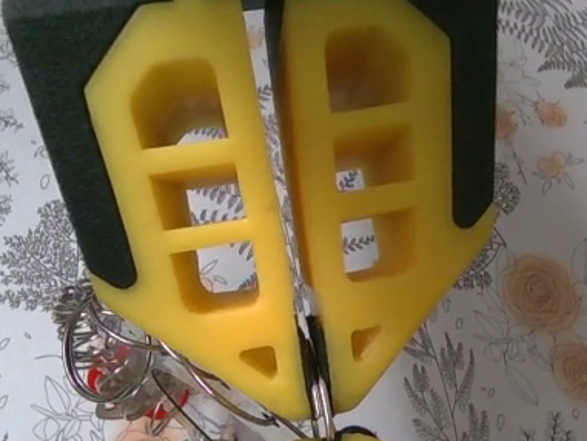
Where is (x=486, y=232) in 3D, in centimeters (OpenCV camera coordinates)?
(2.7, 0.2, 8.2)

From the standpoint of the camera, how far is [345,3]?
7.1 cm

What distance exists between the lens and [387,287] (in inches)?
3.29

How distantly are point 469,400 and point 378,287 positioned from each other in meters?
0.206

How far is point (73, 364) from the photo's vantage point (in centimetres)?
24.9

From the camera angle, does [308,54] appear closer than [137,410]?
Yes

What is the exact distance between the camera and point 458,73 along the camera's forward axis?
0.246 ft

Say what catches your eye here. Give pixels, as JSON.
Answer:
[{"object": "keyring", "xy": [321, 390]}]

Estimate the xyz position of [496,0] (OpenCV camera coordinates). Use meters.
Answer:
(0.025, -0.027, 0.073)

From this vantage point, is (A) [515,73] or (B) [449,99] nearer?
(B) [449,99]

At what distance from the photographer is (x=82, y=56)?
7.0cm

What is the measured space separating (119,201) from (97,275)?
0.010 meters

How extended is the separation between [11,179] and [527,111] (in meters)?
0.281

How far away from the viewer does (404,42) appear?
2.88 inches

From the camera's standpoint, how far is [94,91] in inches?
2.81

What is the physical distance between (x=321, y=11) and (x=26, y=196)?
25.7 cm

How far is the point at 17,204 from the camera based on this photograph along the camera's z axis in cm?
29.1

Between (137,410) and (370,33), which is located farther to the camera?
(137,410)
